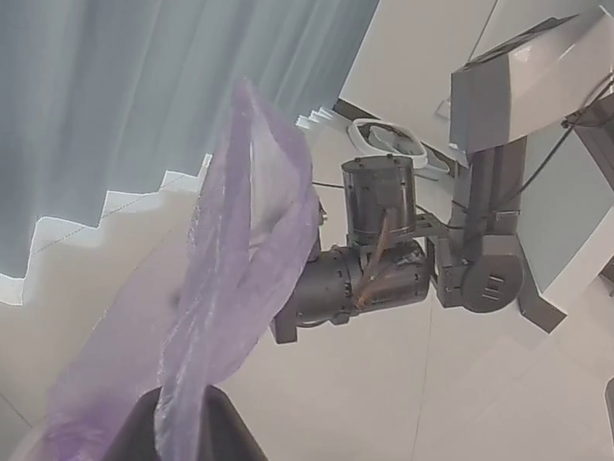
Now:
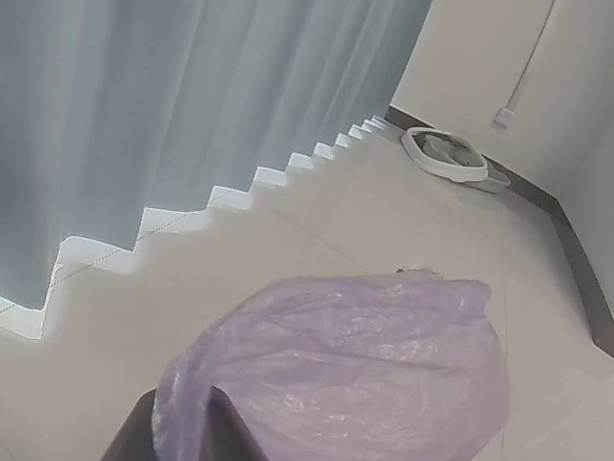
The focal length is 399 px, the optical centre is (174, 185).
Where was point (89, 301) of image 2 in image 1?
[61, 271]
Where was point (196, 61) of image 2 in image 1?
[150, 66]
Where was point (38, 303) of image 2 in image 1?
[21, 273]
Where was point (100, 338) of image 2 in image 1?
[72, 302]
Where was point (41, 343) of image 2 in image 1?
[23, 308]
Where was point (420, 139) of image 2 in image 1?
[365, 129]
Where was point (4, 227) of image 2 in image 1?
out of view
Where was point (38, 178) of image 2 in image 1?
[21, 167]
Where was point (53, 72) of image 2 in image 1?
[35, 83]
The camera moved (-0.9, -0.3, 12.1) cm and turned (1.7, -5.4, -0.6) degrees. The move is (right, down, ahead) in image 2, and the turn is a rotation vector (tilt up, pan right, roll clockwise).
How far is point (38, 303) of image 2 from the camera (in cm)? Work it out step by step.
Same point in image 1: (21, 273)
Lens distortion: too large to triangulate
Depth by eye ≈ 56.1 cm
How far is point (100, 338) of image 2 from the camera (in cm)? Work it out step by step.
Same point in image 1: (72, 302)
Lens distortion: too large to triangulate
Depth by eye ≈ 58.8 cm
